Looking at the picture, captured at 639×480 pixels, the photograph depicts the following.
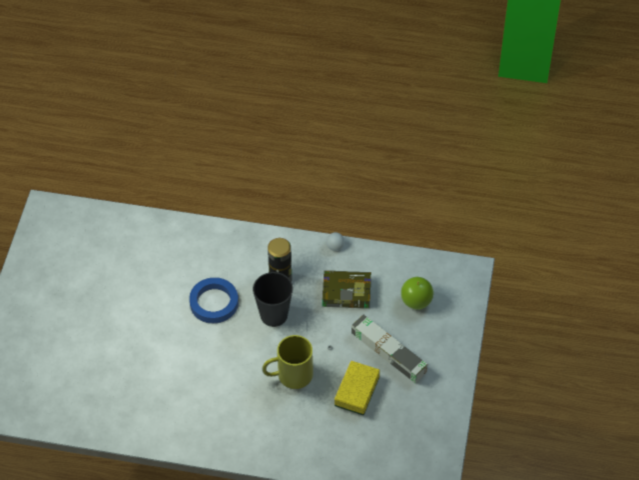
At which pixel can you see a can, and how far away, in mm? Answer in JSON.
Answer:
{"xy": [280, 257], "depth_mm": 3728}

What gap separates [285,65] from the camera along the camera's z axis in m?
5.199

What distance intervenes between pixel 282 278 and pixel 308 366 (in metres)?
0.226

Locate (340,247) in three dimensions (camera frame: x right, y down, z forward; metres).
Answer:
(0.050, 0.017, 3.873)

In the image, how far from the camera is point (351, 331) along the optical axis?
147.76 inches

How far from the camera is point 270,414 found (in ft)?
11.941

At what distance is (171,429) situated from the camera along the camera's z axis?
3.619 m

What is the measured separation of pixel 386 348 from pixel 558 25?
194.3cm

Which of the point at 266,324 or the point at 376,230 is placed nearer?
the point at 266,324

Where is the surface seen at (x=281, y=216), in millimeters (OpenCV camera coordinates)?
(-112, -68, 4857)

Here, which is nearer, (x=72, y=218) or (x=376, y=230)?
(x=72, y=218)

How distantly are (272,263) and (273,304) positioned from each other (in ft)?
0.389

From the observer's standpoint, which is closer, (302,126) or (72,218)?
(72,218)

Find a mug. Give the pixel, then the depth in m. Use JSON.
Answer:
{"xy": [293, 362], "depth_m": 3.712}

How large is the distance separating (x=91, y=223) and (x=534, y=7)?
1638mm

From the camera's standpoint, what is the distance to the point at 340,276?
3.815 meters

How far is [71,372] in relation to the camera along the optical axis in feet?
12.151

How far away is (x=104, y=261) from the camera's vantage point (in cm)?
387.9

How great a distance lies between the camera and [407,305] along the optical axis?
3.771m
